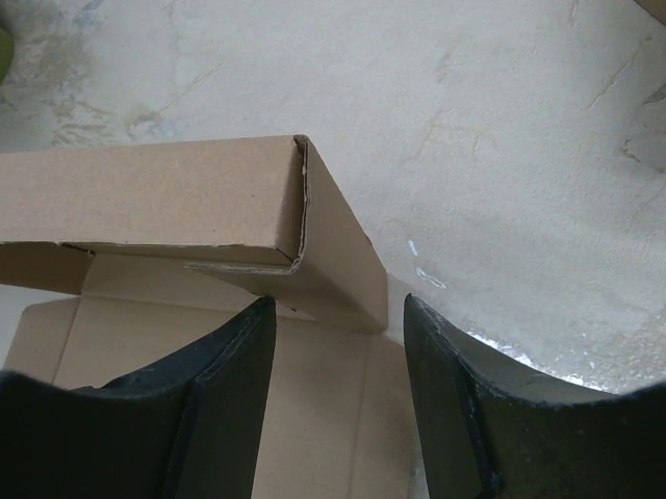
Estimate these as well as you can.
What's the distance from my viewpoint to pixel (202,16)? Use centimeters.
about 30.9 cm

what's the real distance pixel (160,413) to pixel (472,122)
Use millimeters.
about 224 mm

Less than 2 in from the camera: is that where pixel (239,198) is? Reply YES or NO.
NO

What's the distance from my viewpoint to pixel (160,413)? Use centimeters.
about 5.6 cm

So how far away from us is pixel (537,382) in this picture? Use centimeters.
about 7.2 cm

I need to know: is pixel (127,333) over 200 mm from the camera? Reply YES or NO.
YES

